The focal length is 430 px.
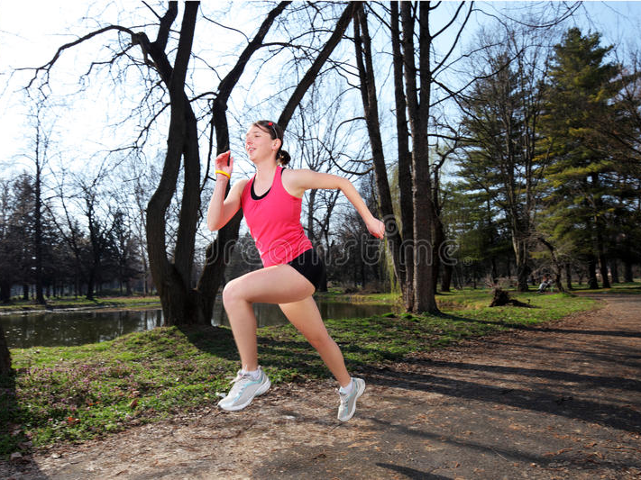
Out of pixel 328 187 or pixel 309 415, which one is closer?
pixel 328 187

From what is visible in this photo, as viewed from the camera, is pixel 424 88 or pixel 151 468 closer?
pixel 151 468

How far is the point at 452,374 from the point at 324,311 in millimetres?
16308

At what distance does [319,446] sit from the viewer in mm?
3469

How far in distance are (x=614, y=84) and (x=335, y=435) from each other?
21.3 meters

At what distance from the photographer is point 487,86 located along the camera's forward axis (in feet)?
66.3

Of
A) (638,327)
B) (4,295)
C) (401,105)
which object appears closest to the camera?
(638,327)

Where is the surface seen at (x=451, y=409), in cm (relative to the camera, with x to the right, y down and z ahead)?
(136, 176, 440)

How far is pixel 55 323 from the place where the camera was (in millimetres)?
19789

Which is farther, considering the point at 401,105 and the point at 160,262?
the point at 401,105

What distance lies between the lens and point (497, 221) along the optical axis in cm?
4191

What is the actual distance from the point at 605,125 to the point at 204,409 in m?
18.3

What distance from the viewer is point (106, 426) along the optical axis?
411 centimetres

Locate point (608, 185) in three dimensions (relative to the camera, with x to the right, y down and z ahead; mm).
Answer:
(20902, -3919, 30349)

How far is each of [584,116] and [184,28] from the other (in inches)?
640

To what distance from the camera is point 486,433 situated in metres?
3.65

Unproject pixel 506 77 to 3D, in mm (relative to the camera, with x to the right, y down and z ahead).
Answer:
(9110, -7955, 20695)

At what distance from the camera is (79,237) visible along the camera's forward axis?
50229mm

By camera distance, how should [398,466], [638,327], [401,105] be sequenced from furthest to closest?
[401,105], [638,327], [398,466]

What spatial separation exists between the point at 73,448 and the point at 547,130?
107ft

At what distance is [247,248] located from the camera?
133 ft

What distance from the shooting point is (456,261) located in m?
38.1

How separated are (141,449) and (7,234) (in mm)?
45211
